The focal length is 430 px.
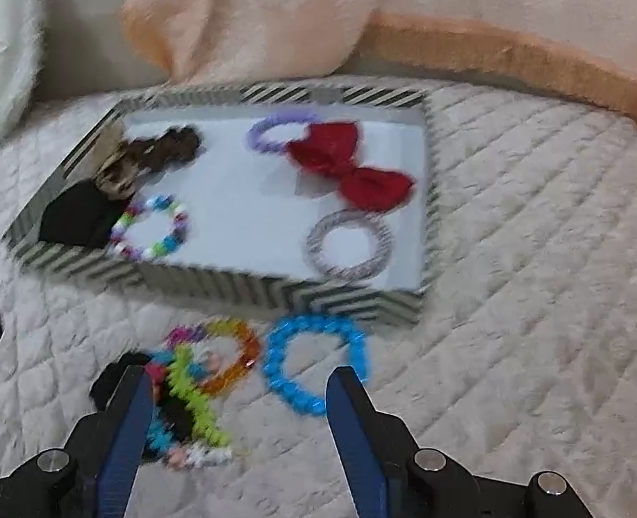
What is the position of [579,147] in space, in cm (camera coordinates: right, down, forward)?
(26.3, -10.7, 35.7)

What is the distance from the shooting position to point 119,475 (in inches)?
2.89

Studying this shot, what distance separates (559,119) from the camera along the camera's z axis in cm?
39.1

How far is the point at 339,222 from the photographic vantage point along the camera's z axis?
305 millimetres

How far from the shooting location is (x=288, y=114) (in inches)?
15.80

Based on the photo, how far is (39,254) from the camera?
27.8 centimetres

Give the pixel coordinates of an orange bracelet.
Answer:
[240,353]

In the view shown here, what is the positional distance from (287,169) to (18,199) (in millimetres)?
304

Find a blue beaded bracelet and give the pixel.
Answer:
(316, 363)

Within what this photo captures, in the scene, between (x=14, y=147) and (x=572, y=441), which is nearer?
(x=572, y=441)

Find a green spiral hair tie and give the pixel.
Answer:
(194,398)

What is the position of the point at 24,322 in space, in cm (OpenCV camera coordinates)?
(-22.1, 4.9, 26.8)

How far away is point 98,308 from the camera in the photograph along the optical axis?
0.897ft

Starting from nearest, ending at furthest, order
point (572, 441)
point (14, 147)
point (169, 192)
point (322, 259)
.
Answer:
point (572, 441) < point (322, 259) < point (169, 192) < point (14, 147)

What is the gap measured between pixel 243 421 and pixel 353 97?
29.7 cm

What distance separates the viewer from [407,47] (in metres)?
0.42

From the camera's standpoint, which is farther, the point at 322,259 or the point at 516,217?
the point at 516,217

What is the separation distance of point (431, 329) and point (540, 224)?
133mm

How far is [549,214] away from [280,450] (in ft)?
0.85

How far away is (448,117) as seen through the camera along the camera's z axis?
1.302ft
